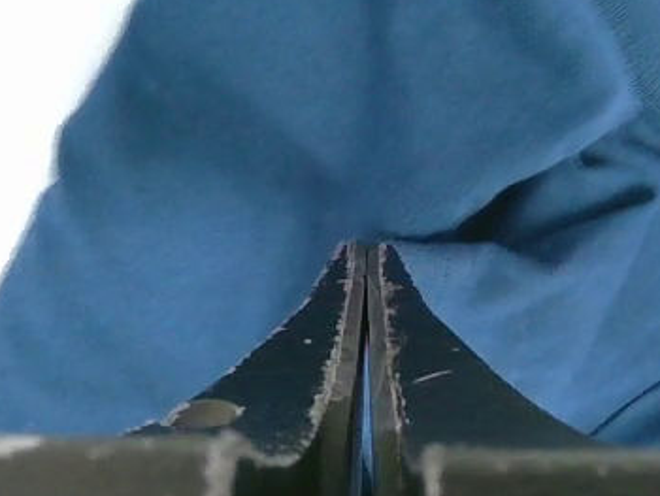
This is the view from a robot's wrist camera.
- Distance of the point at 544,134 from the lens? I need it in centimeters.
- roughly 15.3cm
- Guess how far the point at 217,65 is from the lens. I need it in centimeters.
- roughly 15.4cm
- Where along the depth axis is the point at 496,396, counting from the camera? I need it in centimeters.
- roughly 8.0cm
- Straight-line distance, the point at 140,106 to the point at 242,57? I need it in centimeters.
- roughly 2.5cm
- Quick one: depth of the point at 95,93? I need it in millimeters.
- roughly 160mm
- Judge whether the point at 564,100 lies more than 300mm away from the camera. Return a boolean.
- false
